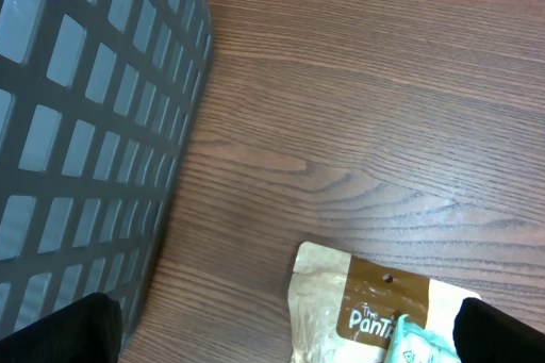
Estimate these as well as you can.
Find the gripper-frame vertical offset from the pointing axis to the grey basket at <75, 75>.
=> Up: 5.3 cm.
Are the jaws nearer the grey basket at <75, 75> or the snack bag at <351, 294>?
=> The grey basket.
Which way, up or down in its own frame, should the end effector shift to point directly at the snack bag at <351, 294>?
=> Down.
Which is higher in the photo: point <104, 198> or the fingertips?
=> Point <104, 198>.
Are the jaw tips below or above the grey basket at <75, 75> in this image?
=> Below.
